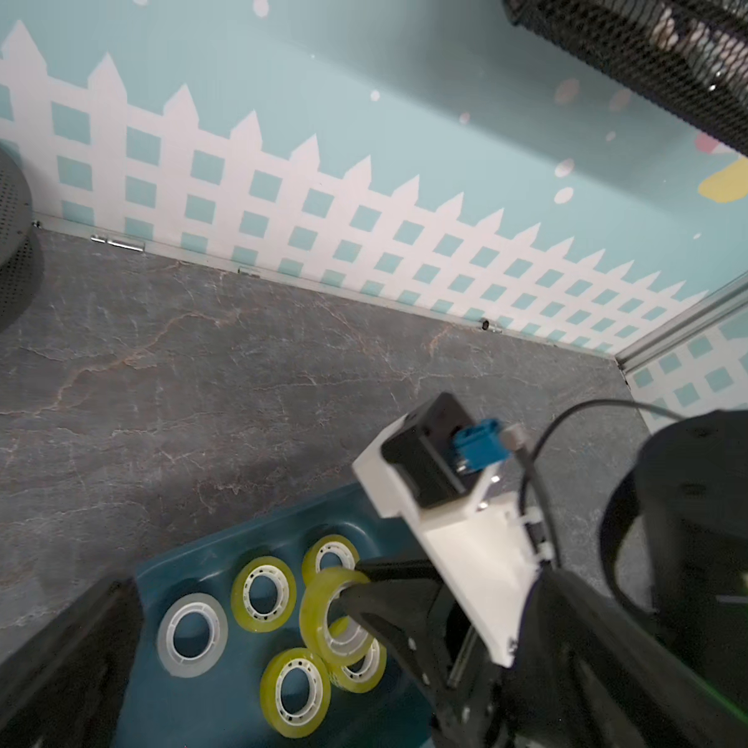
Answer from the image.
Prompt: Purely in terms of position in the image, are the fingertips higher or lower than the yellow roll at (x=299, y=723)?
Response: higher

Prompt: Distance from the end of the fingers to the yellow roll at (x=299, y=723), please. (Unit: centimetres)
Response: 26.7 cm

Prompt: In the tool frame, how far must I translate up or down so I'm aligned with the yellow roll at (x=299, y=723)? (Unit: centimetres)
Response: 25.0 cm down

